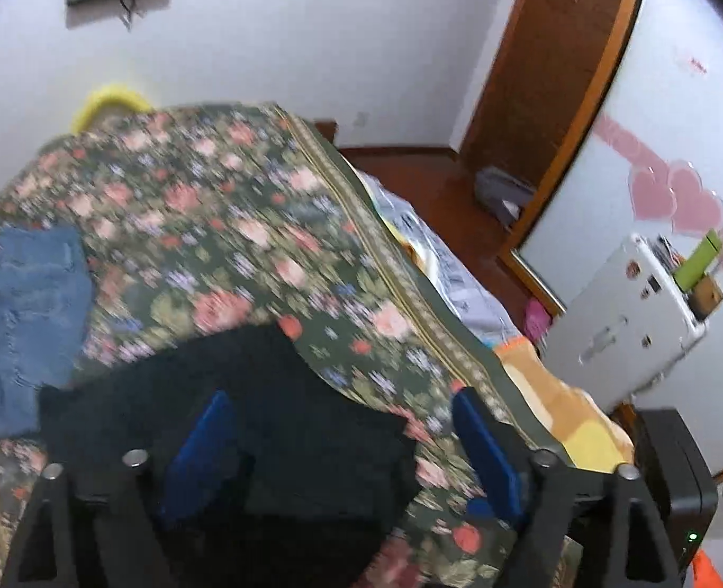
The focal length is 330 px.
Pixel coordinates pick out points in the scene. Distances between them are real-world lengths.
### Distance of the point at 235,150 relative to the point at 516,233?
123.3 cm

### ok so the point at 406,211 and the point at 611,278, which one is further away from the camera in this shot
the point at 611,278

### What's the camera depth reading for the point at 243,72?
109.9 cm

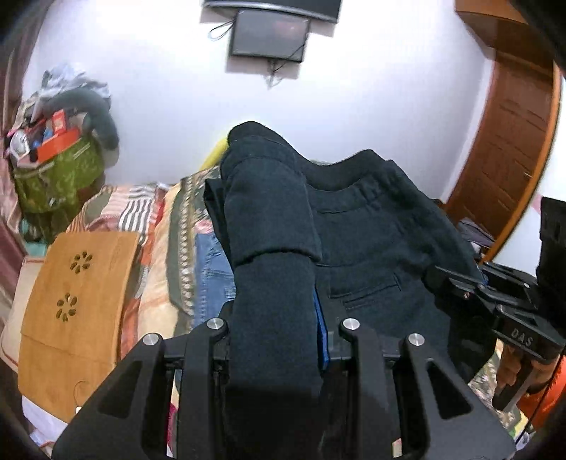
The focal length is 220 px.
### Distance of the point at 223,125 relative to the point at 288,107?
39.9 cm

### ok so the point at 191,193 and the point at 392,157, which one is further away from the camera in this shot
the point at 392,157

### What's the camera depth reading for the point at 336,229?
15.9 cm

